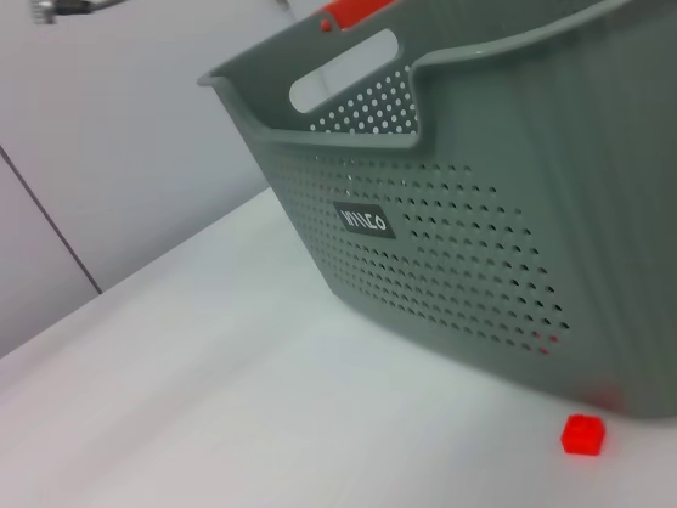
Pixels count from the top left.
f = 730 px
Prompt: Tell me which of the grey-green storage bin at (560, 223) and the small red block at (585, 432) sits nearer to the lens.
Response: The grey-green storage bin

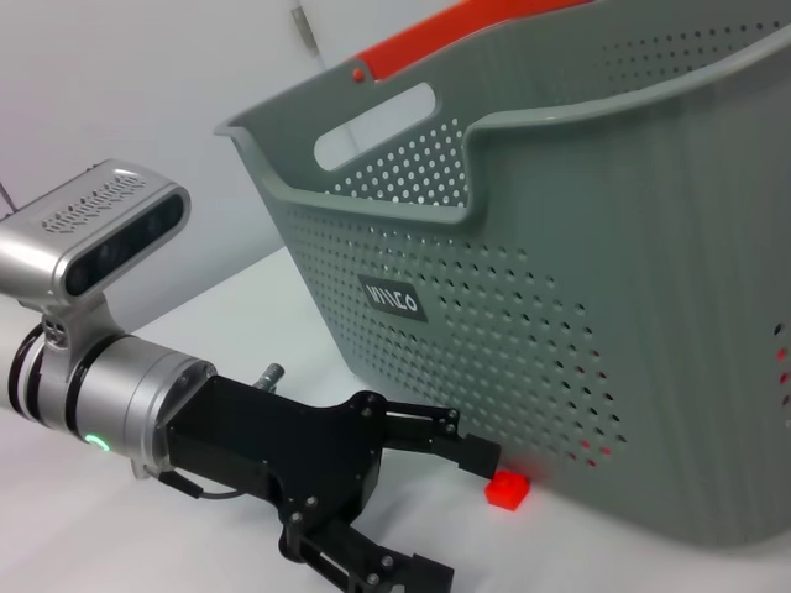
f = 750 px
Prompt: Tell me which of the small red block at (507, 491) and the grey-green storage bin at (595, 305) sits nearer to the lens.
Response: The grey-green storage bin

